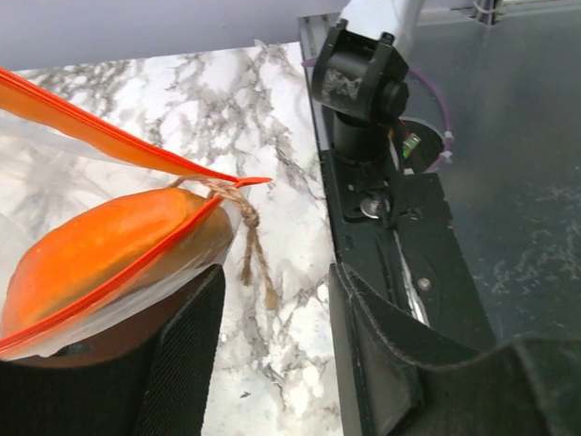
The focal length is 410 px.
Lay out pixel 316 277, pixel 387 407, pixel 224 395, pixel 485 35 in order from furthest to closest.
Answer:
pixel 485 35 > pixel 316 277 > pixel 224 395 > pixel 387 407

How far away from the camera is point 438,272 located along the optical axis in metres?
0.39

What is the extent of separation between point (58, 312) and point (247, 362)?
9.85 inches

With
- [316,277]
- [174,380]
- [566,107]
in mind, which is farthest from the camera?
[566,107]

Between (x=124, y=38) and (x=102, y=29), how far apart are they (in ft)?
0.11

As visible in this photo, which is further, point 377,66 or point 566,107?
point 566,107

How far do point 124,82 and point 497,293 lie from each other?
22.34 inches

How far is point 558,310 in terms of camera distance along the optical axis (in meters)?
0.36

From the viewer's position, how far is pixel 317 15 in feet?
2.22

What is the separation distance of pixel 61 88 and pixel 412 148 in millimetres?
514

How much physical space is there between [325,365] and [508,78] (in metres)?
0.47

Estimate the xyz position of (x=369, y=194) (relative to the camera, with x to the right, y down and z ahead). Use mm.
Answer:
(85, -25, 443)

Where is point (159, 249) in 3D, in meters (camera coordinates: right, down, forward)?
(-0.041, 0.010, 0.127)

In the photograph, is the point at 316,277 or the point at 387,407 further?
the point at 316,277

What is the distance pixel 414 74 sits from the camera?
0.57m

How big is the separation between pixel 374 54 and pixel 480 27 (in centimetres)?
38.8

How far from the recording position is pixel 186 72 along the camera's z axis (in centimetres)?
61.5

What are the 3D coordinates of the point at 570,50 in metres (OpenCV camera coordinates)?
(0.408, -0.244, 0.586)

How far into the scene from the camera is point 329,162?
0.48 m

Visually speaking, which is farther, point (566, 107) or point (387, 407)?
point (566, 107)

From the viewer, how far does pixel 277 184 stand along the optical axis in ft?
1.55

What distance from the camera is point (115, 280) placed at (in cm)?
12.7

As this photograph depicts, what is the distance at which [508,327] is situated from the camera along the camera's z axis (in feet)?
1.16
